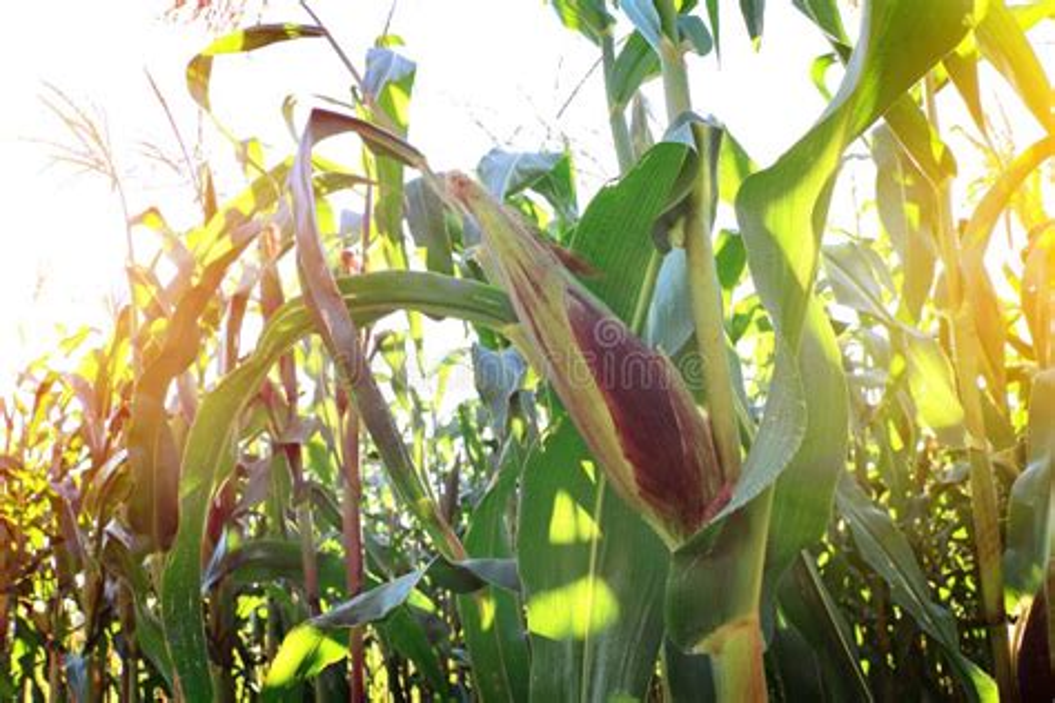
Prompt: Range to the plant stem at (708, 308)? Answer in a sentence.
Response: Along the camera's viewing axis, the plant stem at (708, 308) is 108.0 centimetres out.

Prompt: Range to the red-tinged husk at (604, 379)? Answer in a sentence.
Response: Along the camera's viewing axis, the red-tinged husk at (604, 379) is 102.9 centimetres out.

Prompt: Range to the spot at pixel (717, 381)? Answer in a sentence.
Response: Along the camera's viewing axis, the spot at pixel (717, 381) is 106.4 centimetres out.

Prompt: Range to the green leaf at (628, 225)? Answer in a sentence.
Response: Along the camera's viewing axis, the green leaf at (628, 225) is 115.0 centimetres out.

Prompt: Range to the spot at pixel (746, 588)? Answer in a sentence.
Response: Along the camera's viewing axis, the spot at pixel (746, 588) is 103.4 centimetres out.

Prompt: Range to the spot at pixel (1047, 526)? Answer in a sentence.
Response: Along the camera's viewing axis, the spot at pixel (1047, 526) is 136.7 centimetres out.

